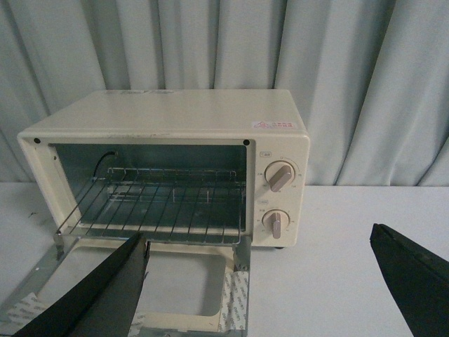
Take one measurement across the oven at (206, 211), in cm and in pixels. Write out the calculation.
Actual size: about 35.7 cm
Edges: (44, 196), (298, 220)
Apparent size = sqrt((298 - 44)^2 + (220 - 196)^2) = 255 px
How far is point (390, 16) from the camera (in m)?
0.425
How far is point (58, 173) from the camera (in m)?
0.370
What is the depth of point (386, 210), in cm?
52.8
